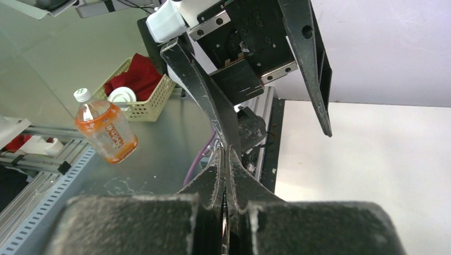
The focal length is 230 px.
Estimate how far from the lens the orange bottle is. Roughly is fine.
514 millimeters or so.

